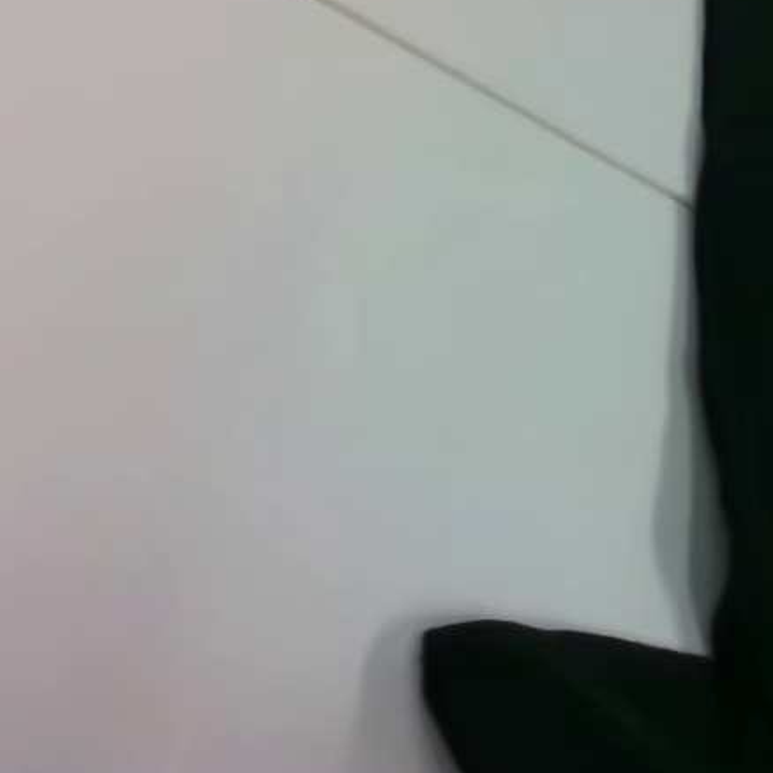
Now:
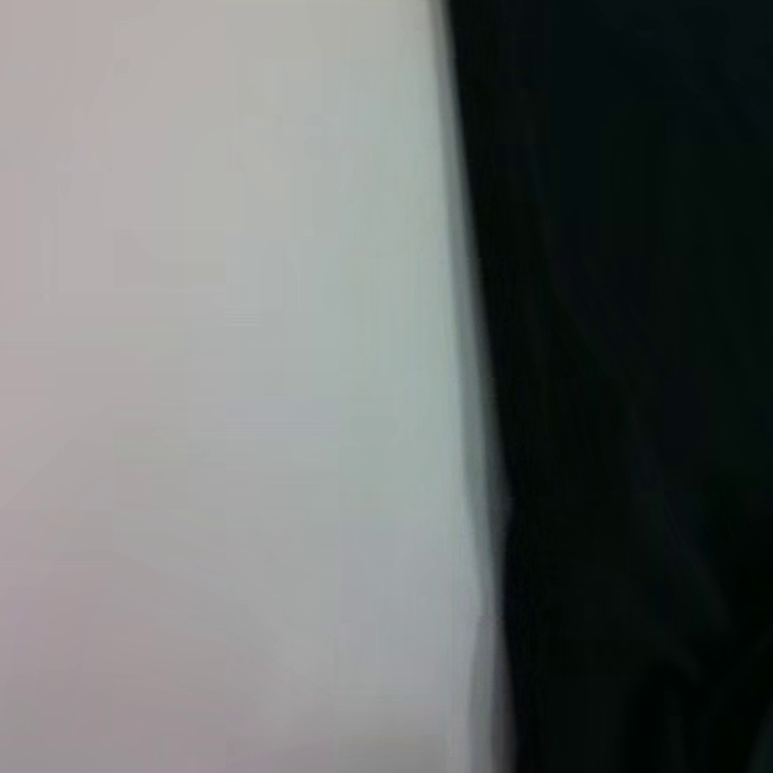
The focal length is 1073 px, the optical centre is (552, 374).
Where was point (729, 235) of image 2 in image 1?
out of view
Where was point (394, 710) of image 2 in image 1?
out of view
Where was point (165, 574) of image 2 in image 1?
out of view
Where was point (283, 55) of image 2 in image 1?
[602, 390]
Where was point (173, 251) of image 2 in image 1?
[556, 602]
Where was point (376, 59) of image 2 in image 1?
[672, 359]
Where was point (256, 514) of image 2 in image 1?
out of view
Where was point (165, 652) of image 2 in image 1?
out of view
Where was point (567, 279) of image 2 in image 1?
out of view
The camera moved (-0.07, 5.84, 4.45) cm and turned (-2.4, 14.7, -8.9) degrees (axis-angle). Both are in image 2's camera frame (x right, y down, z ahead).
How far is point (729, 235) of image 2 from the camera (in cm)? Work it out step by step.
Match in image 1: out of view, so can't triangulate
Depth ~ 37.2 cm
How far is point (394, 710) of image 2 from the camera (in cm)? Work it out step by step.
Match in image 1: out of view, so can't triangulate
Depth ~ 19.1 cm
